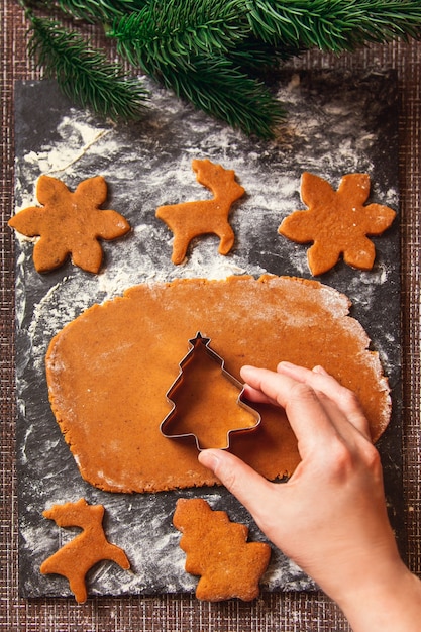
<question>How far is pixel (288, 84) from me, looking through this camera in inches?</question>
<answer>~26.4 inches.</answer>
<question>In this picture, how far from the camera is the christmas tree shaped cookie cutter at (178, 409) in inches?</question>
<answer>~25.3 inches.</answer>
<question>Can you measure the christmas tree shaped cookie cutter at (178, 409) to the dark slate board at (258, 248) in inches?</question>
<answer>~4.9 inches.</answer>
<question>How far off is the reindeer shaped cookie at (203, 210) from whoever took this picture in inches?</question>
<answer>~25.9 inches.</answer>
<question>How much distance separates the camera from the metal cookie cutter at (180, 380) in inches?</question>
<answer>~25.2 inches.</answer>
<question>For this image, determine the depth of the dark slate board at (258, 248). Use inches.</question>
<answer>~26.0 inches.</answer>
